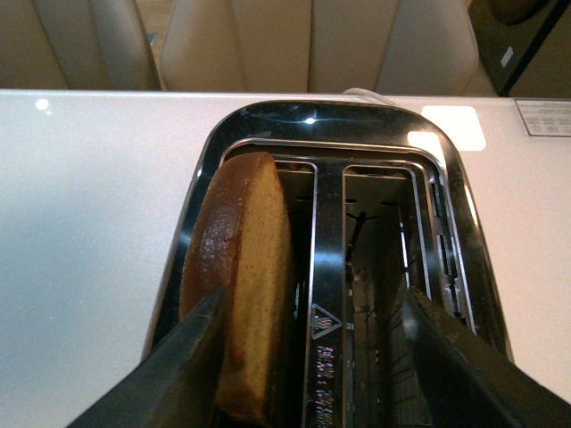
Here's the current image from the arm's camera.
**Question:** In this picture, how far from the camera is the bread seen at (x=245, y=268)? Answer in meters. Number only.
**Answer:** 0.126

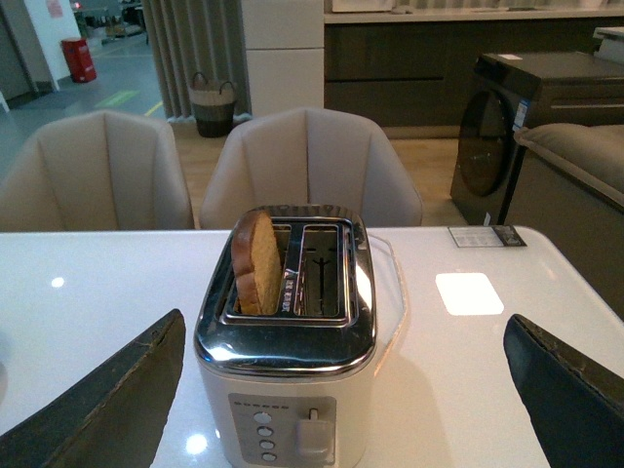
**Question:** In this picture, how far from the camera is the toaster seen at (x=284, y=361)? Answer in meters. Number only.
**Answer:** 0.282

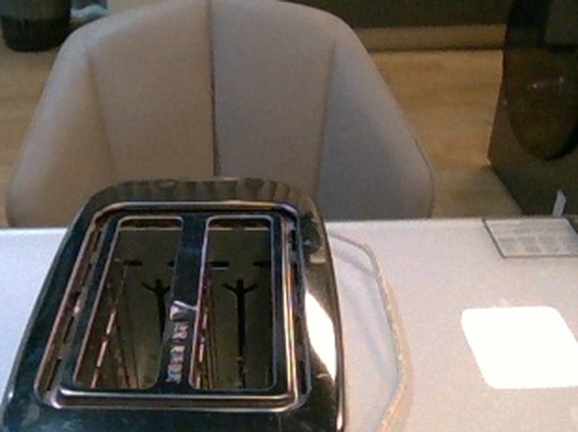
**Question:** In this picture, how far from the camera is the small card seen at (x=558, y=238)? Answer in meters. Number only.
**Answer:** 0.775

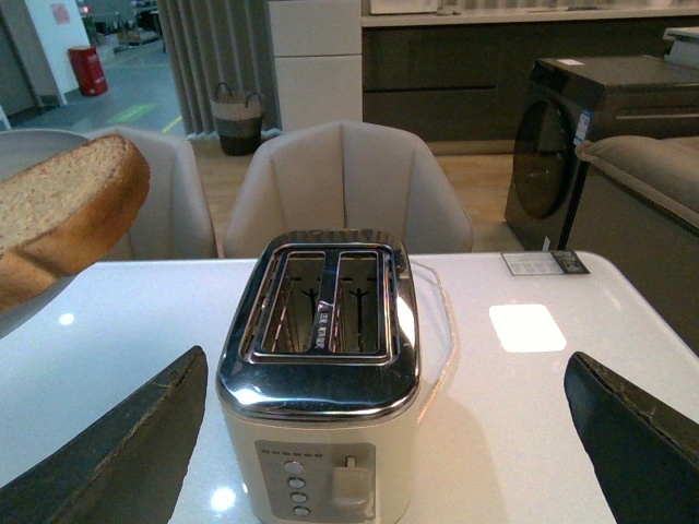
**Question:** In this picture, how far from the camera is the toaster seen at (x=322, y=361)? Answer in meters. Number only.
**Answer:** 0.311

